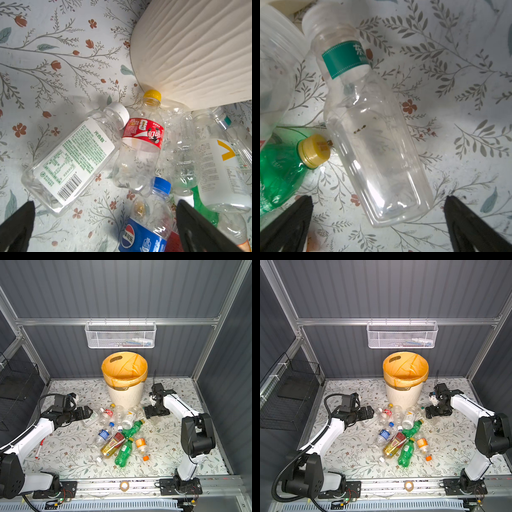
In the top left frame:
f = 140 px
### Should the end effector go left or right so it's aligned with the blue-labelled bottle located at (150, 226)?
(A) left
(B) right
B

### How far to the side of the end effector does the white label located at (75, 158) lie?
(A) 3.5 cm to the left
(B) 3.5 cm to the right
A

### What's the remaining forward stroke to the blue-labelled bottle located at (150, 226)?
(A) 11.4 cm
(B) 5.5 cm
B

